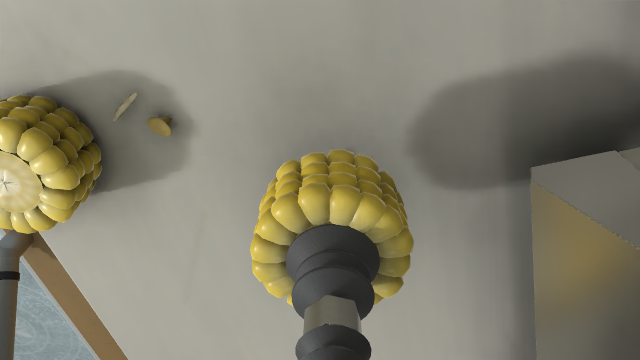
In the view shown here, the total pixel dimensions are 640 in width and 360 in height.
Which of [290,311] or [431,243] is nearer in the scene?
[431,243]

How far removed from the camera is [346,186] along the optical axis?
0.11 m

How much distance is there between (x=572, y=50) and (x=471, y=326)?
0.13 metres

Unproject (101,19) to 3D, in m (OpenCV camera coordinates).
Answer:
(-0.068, -0.050, 0.144)

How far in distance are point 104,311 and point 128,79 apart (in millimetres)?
114

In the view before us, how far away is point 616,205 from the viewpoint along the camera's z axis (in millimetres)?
109

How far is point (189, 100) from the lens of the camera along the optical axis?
0.16 metres

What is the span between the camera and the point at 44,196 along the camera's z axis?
149 millimetres

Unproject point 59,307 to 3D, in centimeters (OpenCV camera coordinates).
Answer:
(-62.9, 30.8, 110.9)

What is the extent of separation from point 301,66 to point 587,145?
0.10 meters

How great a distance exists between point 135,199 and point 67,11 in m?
0.07

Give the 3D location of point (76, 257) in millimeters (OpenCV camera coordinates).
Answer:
(-102, 33, 193)

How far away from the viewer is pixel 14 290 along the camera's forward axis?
0.92m

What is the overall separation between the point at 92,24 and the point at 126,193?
6.3 cm

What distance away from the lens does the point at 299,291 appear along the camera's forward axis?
0.354 feet

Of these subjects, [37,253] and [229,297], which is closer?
[229,297]

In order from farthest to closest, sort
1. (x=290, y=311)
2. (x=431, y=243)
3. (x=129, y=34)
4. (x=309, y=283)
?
(x=290, y=311)
(x=431, y=243)
(x=129, y=34)
(x=309, y=283)

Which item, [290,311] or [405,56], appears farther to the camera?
[290,311]

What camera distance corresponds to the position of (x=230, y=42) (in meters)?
0.15

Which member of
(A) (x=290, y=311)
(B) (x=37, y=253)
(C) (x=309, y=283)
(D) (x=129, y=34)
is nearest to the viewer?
(C) (x=309, y=283)

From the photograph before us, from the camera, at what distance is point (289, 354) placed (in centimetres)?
22.1

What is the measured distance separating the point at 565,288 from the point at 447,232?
5.8cm

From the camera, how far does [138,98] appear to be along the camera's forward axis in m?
0.16
